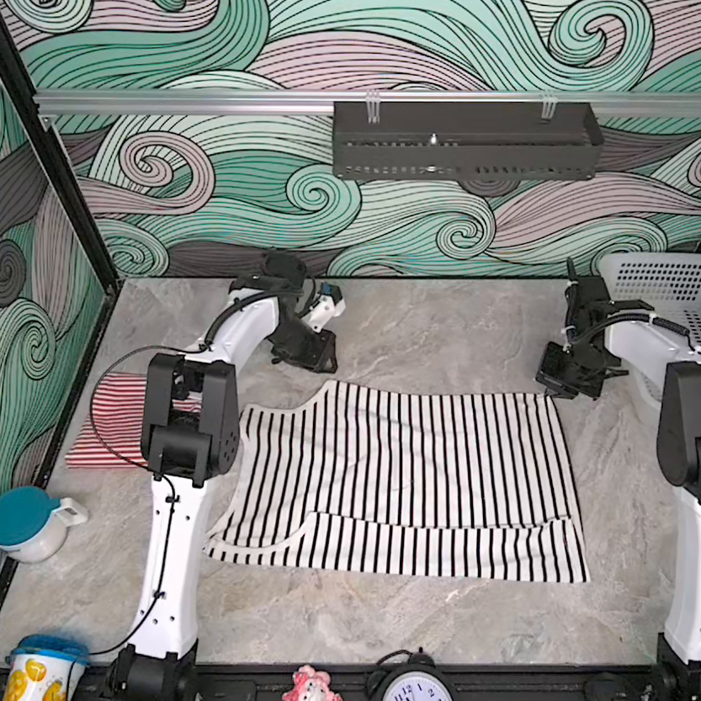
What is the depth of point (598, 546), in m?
0.890
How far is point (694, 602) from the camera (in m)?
0.636
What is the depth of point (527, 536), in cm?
88.7
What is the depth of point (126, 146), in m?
1.048
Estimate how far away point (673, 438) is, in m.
0.619
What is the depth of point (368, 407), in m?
1.038
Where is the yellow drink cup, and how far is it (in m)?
(44, 669), 0.718 m
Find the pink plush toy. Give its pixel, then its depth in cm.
(309, 700), 72.6 cm
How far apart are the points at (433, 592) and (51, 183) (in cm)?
92.0
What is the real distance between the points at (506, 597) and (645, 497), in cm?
27.7
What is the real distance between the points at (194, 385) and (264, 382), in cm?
38.7
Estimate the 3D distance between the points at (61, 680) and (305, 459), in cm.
41.9
